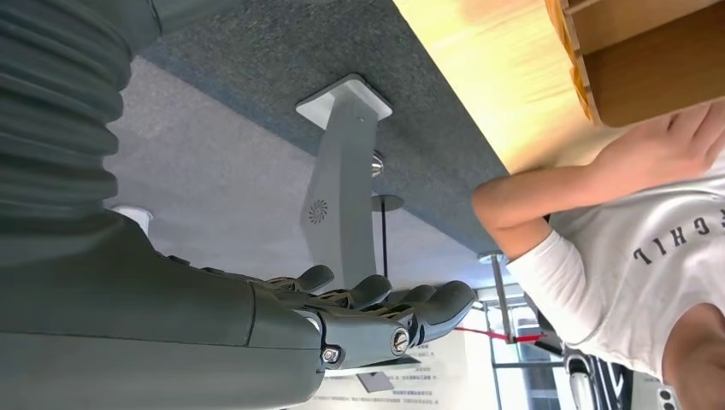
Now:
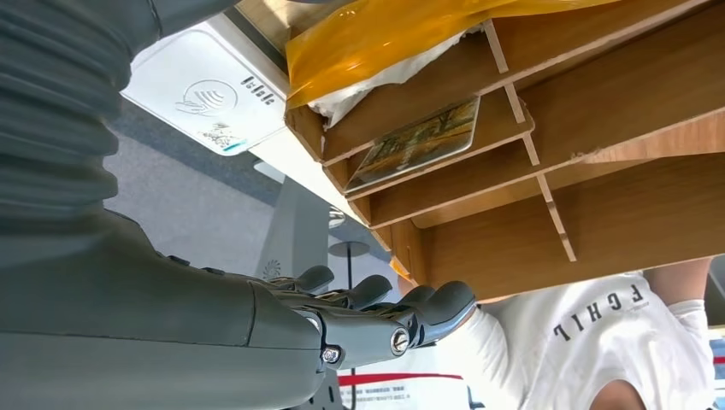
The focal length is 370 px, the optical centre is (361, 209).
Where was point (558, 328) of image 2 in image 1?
[638, 252]
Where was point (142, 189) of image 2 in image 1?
[185, 134]
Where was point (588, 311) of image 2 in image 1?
[672, 235]
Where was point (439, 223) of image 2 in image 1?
[608, 44]
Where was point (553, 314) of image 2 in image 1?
[634, 237]
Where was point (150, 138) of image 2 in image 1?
[194, 77]
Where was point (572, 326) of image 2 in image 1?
[654, 250]
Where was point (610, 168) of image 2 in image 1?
out of view
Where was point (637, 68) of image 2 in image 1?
out of view
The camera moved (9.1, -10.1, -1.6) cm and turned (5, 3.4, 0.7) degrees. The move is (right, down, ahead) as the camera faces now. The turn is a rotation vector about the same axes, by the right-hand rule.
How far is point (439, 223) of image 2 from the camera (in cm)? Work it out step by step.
Match in image 1: (608, 44)
Lens distortion: small
Corrected for the turn = (608, 44) rotated by (-5, -3.4, -0.7) degrees = (568, 84)
Parallax in y = 84 - 223 = -139 px
Pixels from centre = 84 - 209 = -125 px
Depth = (focal length * move down - pixels from centre * move ahead) / parallax = (370 * (-10.1) - (-125) * (-1.6)) / (-139) = (-3737 - 200) / (-139) = -3937 / (-139) = 28.3 cm
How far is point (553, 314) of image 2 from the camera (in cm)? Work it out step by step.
Match in image 1: (634, 237)
Lens distortion: small
Corrected for the turn = (634, 237) rotated by (-5, -3.4, -0.7) degrees = (604, 265)
Parallax in x = 604 - 553 = 51 px
Pixels from centre = 604 - 361 = 243 px
Depth = (focal length * move right - pixels from centre * move ahead) / parallax = (370 * 9.1 - 243 * (-1.6)) / 51 = (3367 - (-388.8)) / 51 = 3755.8 / 51 = 73.6 cm
